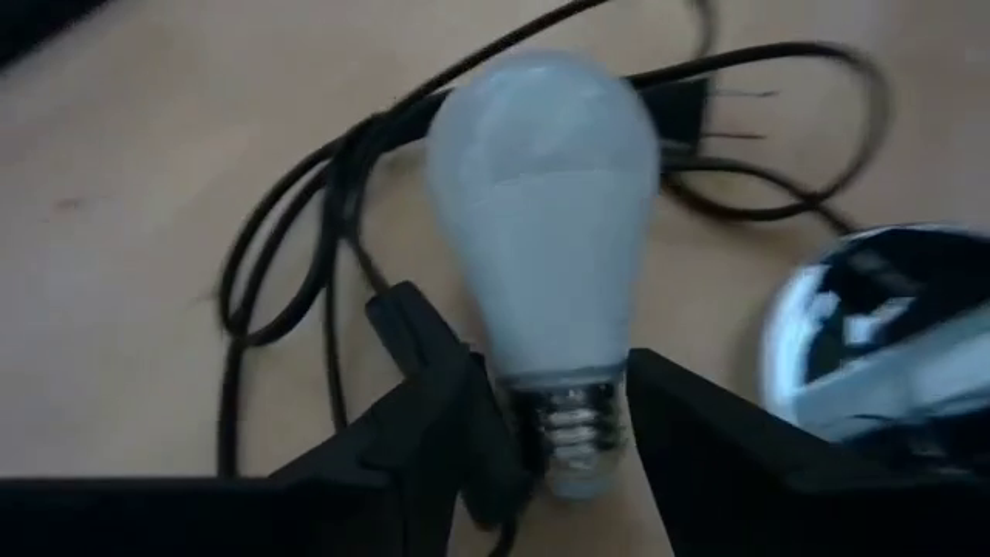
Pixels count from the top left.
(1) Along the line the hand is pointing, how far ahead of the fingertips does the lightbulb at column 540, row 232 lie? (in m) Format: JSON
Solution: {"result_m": 0.015}
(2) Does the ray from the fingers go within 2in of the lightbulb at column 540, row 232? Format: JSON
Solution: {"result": true}
